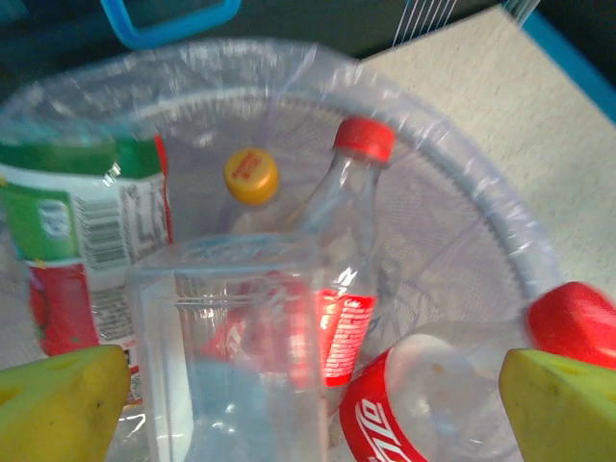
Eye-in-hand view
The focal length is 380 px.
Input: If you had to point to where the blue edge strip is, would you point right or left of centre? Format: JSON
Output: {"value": "right"}
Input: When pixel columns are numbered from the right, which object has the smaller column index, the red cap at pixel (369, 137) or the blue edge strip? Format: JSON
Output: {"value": "the blue edge strip"}
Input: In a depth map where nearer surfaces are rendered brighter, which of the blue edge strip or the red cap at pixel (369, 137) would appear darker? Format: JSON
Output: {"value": "the blue edge strip"}
